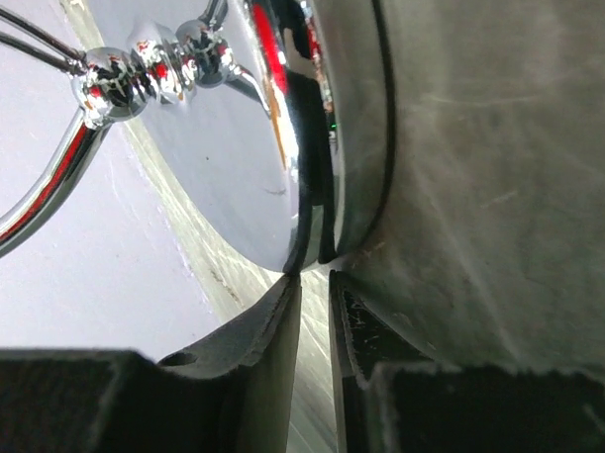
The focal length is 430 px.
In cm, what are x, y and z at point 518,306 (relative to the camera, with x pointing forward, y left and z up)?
(8.1, -4.2, -1.6)

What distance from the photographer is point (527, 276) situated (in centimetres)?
7.5

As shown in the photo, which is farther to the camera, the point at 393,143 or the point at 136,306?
the point at 136,306

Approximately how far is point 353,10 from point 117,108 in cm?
7.2

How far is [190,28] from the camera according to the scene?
3.78 inches

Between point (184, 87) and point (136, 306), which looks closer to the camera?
point (184, 87)

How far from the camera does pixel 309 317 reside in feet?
0.666

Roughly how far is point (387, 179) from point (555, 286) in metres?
0.041

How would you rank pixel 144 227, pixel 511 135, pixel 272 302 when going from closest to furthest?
pixel 511 135 → pixel 272 302 → pixel 144 227

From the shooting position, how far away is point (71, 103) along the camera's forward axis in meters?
0.399

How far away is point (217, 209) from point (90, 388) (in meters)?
0.117

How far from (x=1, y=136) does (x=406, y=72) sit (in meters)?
0.418

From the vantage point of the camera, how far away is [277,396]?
0.321 feet

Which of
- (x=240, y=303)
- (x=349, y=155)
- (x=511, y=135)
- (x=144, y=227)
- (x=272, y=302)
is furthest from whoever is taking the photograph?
(x=144, y=227)

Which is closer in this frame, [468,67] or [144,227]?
[468,67]

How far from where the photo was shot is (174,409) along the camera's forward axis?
45mm

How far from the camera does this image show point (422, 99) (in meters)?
0.076

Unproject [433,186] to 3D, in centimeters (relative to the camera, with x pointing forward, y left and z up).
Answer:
(8.5, -2.7, 0.8)

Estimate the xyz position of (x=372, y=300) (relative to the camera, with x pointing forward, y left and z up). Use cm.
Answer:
(13.5, -2.3, -2.3)

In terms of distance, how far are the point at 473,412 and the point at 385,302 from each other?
9.9 centimetres

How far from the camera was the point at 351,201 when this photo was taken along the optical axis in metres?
0.095

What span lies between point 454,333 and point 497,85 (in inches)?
2.56

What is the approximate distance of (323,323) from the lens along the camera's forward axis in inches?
7.53
